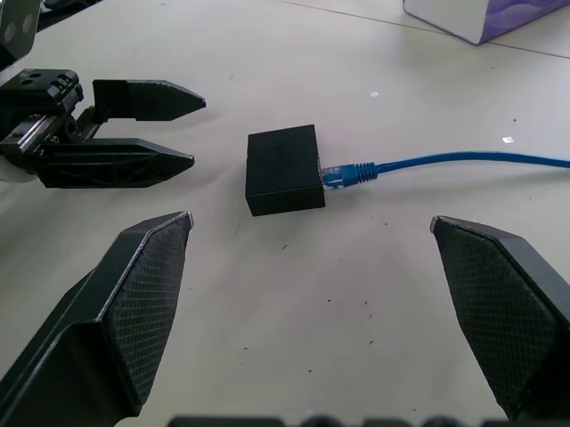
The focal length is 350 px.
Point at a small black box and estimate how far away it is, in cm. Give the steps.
Location: (283, 182)
Edges: (246, 176), (319, 165)
Span in pixels = √((319 - 246)² + (176 - 165)²) = 74 px
Physical span ≈ 4.3 cm
Distance from the camera = focal length · physical span / span in pixels = 350 · 4.3 / 74 = 20.3 cm
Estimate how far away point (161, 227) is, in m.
0.082
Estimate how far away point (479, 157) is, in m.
0.196
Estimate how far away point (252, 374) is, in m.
0.154
